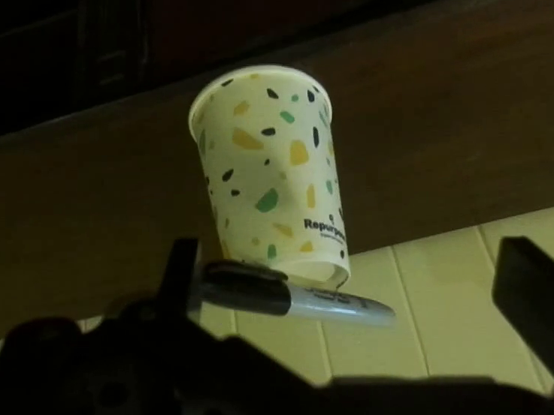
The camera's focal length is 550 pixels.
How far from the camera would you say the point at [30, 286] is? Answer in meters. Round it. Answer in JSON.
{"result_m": 0.48}
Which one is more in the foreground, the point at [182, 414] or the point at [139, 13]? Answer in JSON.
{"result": "point at [182, 414]"}
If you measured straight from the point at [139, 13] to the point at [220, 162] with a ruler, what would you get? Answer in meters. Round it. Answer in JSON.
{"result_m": 0.14}
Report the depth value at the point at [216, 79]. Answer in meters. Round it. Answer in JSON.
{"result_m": 0.29}
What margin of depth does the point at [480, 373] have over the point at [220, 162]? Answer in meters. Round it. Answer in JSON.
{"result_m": 0.20}
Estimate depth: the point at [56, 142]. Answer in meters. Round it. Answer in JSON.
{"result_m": 0.32}
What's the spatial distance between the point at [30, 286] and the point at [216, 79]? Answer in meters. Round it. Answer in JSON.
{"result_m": 0.30}
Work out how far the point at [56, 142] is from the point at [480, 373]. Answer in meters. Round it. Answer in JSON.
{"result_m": 0.39}
